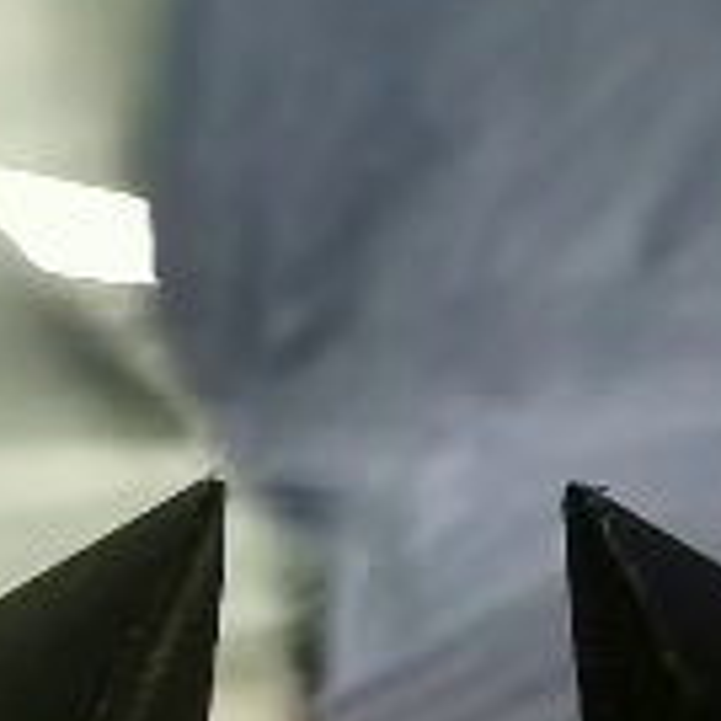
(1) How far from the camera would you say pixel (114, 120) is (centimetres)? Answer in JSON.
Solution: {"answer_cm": 14.3}
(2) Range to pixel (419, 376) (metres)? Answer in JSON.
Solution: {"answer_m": 0.204}
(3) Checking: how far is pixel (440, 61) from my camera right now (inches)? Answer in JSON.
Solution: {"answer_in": 6.3}
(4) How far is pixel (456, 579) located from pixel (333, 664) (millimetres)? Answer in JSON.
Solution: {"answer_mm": 30}
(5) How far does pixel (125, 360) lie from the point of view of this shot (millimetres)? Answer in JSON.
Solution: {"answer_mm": 170}
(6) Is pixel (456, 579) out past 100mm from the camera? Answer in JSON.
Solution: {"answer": true}
